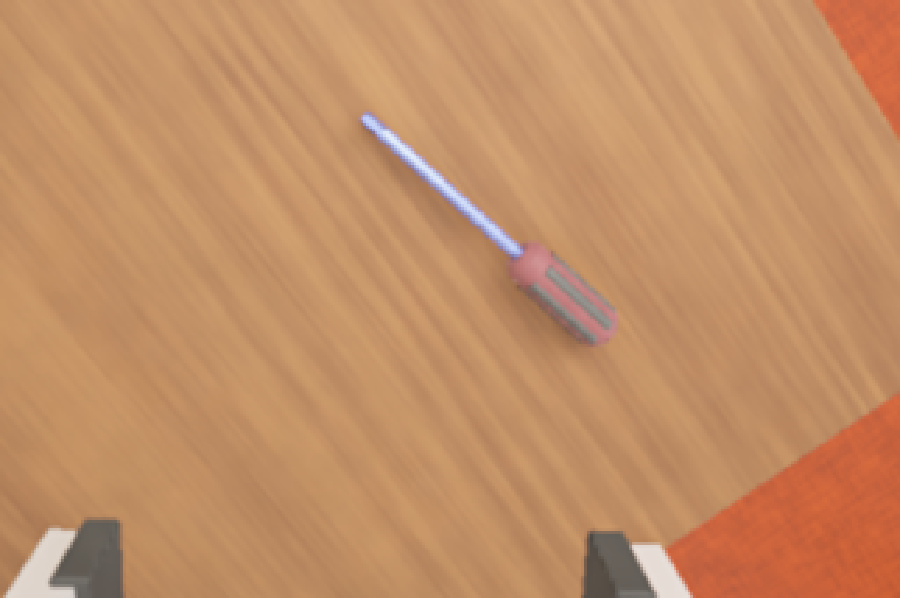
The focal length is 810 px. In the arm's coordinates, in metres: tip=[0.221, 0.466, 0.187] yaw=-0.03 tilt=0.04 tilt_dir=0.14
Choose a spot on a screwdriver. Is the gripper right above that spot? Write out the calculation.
Screwdriver: at (524, 258)
Going straight down, the gripper lands at: (336, 277)
Gap right in the picture ≈ 0.073 m
Gap up in the picture ≈ 0.013 m
Picture right, in the arm's axes = (cos(yaw), sin(yaw)) = (cos(-0.03), sin(-0.03)) = (1.000, -0.030)
Picture up, in the arm's axes = (-sin(yaw), cos(yaw)) = (0.030, 1.000)
Move = gap right × picture right + gap up × picture up = 0.073 × (1.000, -0.030) + 0.013 × (0.030, 1.000) = (0.073, 0.011) m
Target = tip + move = (0.221, 0.466) + (0.073, 0.011) = (0.294, 0.477) m
Length of the move = √(0.073² + 0.011²) = 0.074 m
Lined up (within 0.02 m)? 0.074 ≥ 0.02, so no
